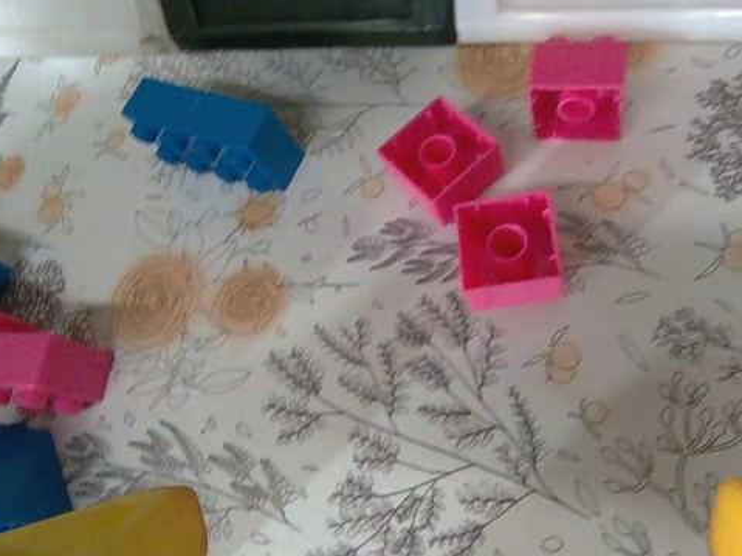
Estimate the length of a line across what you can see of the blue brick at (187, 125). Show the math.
Actual size ≈ 7.1 cm
Edge pixels: (125, 107), (302, 160)
Apparent size = √((302 - 125)² + (160 - 107)²) = 185 px
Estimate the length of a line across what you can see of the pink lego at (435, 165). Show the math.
Actual size ≈ 3.4 cm
Edge pixels: (409, 192), (477, 124)
Apparent size = √((477 - 409)² + (192 - 124)²) = 96 px
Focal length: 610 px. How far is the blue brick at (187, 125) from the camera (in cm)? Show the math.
Depth = focal length × actual size / apparent size = 610 × 7.1 / 185 = 23.4 cm
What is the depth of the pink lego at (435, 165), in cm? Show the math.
Depth = focal length × actual size / apparent size = 610 × 3.4 / 96 = 21.6 cm
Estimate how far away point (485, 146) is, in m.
0.210
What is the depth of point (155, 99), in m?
0.235
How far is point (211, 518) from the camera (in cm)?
20.4
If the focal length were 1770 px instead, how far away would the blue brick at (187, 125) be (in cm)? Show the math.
Depth = focal length × actual size / apparent size = 1770 × 7.1 / 185 = 67.9 cm
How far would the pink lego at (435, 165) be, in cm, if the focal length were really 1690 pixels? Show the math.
Depth = focal length × actual size / apparent size = 1690 × 3.4 / 96 = 59.9 cm
